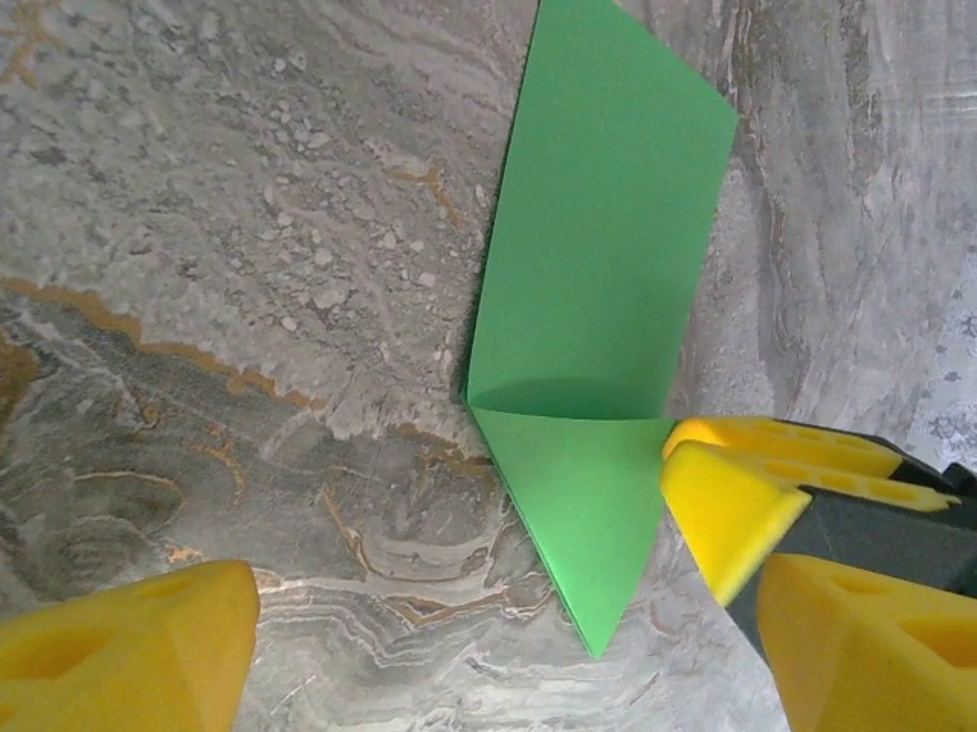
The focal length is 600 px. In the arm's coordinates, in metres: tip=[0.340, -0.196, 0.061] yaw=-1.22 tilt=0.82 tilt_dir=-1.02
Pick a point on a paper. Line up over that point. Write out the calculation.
Paper: pixel (596, 305)
Where the gripper would land: (344, 491)
Offset right in the image ≈ 0.081 m
Offset up in the image ≈ 0.028 m
Image right, in the arm's axes = (cos(yaw), sin(yaw)) = (cos(-1.22), sin(-1.22)) = (0.344, -0.939)
Image up, in the arm's axes = (-sin(yaw), cos(yaw)) = (0.939, 0.344)
Move = offset right · image right + offset up · image up = 0.081 · (0.344, -0.939) + 0.028 · (0.939, 0.344) = (0.054, -0.066) m
Target = tip + move = (0.340, -0.196) + (0.054, -0.066) = (0.394, -0.262) m
Length of the move = √(0.054² + (-0.066)²) = 0.085 m
Lined up before moving (within 0.02 m)? 0.085 ≥ 0.02, so no
